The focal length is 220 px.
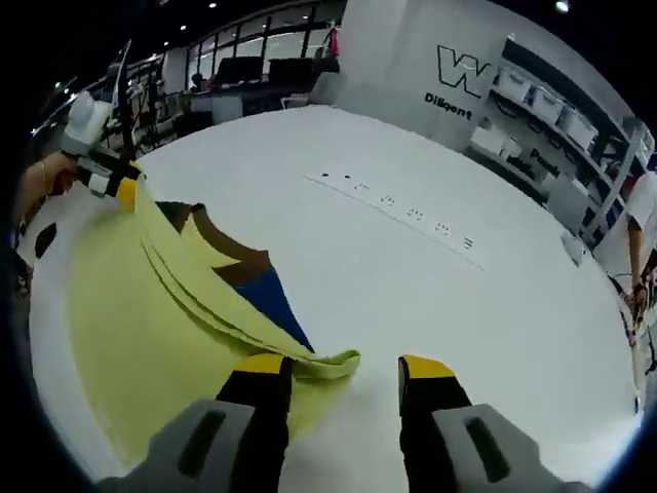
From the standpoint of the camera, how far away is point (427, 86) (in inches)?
63.93

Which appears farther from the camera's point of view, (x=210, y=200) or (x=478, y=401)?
(x=210, y=200)

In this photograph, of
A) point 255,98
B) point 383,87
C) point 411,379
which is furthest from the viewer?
point 383,87

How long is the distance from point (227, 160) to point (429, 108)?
2.337 meters

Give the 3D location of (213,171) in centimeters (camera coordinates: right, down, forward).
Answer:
(-20.7, -14.0, 29.0)

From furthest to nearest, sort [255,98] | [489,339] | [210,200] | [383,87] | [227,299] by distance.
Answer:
[383,87] → [255,98] → [210,200] → [489,339] → [227,299]

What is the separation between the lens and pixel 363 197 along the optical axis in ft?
0.937

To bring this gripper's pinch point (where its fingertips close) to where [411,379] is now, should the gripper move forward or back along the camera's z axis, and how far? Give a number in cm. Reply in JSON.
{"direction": "back", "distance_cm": 4.8}

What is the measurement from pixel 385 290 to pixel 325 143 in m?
0.368

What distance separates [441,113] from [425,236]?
232.8 centimetres

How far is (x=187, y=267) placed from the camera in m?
0.153

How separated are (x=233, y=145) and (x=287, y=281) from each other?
0.369m

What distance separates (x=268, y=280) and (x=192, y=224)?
123 mm

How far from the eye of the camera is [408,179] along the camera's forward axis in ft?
1.175

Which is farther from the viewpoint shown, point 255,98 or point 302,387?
point 255,98

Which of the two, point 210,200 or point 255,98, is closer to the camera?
point 210,200

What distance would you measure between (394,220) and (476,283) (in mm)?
127

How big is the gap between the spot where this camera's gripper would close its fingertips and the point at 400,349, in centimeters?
4.5

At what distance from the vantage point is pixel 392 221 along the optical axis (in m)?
0.259

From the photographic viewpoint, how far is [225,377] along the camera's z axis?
110 mm

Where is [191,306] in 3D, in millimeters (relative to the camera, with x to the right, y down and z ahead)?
(-113, 38, 134)

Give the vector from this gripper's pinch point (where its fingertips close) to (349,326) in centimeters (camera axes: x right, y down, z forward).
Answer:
(-0.4, -0.3, 3.2)

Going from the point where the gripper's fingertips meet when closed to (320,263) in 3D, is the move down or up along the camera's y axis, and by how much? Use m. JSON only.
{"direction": "up", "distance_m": 0.049}

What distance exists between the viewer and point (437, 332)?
164mm

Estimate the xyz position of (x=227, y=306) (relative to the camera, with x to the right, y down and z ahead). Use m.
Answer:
(-0.081, 0.036, 0.139)

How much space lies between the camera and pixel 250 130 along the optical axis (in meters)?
0.449

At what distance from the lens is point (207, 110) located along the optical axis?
5.236 feet
